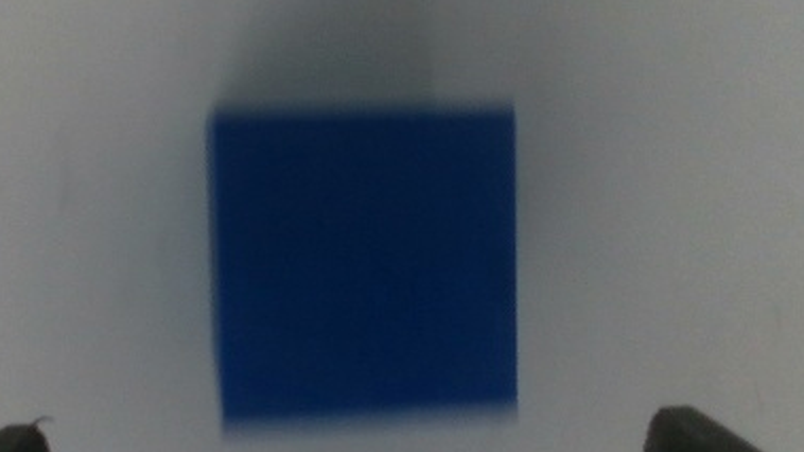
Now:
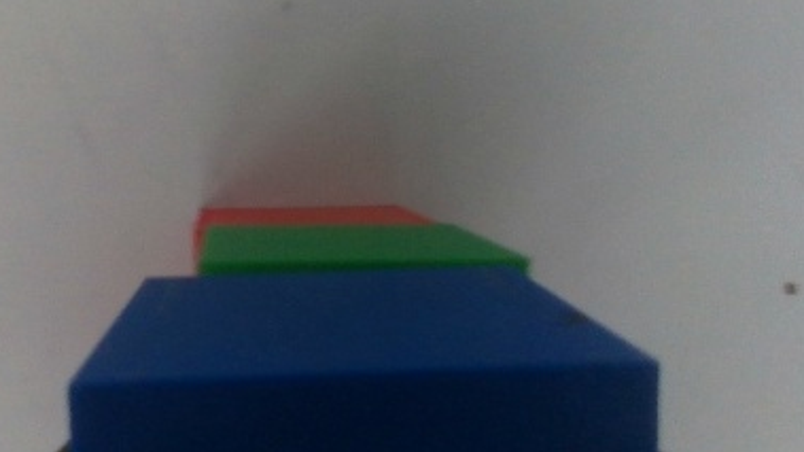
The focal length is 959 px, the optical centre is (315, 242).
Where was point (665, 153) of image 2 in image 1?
out of view
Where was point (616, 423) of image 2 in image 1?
on the gripper
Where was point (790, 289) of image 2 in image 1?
out of view
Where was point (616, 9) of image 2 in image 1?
out of view
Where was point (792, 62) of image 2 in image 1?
out of view
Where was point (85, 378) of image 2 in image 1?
on the gripper
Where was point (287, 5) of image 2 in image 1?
out of view
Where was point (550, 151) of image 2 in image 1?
out of view
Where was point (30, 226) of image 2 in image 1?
out of view
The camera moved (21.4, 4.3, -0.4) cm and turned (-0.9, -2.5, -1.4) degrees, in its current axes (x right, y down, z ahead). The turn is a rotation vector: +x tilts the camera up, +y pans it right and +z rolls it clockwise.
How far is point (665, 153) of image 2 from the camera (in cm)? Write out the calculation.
In image 1: out of view, so can't triangulate
Depth by eye ≈ 24.7 cm
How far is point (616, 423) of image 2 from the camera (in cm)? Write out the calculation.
In image 1: it moves with the camera, so can't triangulate
Depth by eye ≈ 9.1 cm
